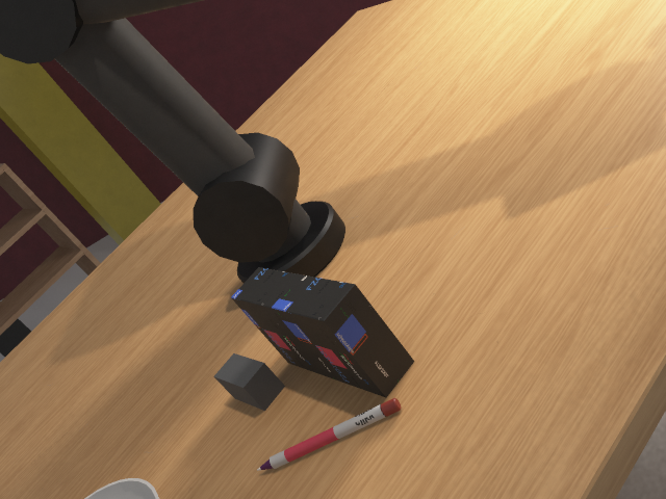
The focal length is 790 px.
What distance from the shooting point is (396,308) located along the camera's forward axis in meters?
0.774

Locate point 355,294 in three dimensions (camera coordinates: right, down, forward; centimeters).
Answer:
(1.8, 3.7, 65.2)

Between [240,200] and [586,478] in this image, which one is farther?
[240,200]

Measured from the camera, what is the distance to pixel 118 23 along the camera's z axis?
2.680 feet

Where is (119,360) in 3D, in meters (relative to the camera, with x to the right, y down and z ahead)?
(-0.287, 0.149, 1.060)

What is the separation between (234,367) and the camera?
31.25 inches

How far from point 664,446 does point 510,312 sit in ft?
3.051

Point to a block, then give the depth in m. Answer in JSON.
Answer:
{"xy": [250, 381], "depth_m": 0.759}

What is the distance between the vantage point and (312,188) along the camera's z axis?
112.0cm

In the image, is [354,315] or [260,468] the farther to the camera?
[260,468]

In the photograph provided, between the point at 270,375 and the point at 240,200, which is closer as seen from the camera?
the point at 270,375

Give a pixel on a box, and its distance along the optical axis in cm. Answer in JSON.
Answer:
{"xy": [325, 329], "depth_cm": 64.8}

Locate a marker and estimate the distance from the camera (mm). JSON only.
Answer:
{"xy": [332, 435], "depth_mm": 670}

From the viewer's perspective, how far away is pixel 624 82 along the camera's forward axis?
2.779ft

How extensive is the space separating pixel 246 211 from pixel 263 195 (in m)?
0.030

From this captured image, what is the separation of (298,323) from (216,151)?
26.9cm

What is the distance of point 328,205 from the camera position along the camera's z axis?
0.963 m

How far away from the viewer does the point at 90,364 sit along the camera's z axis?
110.6cm

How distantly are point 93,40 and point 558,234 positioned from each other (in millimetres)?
497

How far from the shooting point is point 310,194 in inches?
43.62
